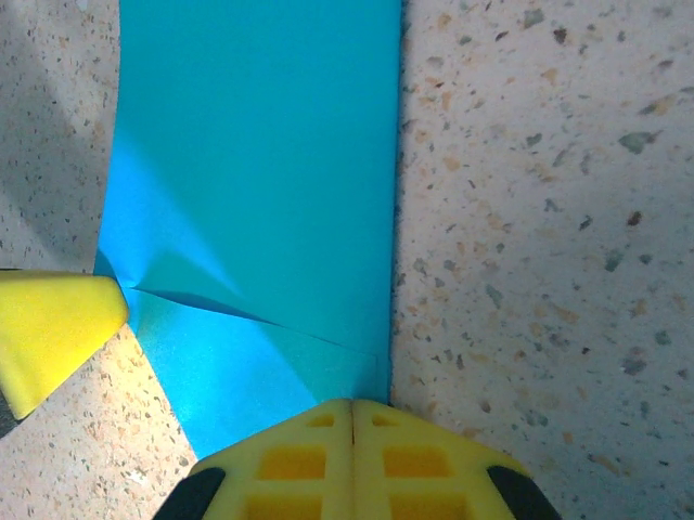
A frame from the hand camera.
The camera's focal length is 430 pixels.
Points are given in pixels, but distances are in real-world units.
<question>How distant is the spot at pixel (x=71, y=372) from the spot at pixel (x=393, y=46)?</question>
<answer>111mm</answer>
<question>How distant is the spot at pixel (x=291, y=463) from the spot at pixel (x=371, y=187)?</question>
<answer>54mm</answer>
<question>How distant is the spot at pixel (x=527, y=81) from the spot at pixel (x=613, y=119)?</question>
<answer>15mm</answer>
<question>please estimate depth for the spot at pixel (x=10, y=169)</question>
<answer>181mm</answer>
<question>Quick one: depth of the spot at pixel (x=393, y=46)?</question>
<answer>83mm</answer>
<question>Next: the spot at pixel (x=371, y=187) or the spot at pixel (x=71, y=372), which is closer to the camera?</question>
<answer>the spot at pixel (x=371, y=187)</answer>
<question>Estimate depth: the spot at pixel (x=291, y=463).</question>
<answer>73mm</answer>
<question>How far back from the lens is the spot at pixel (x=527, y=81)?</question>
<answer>71mm</answer>
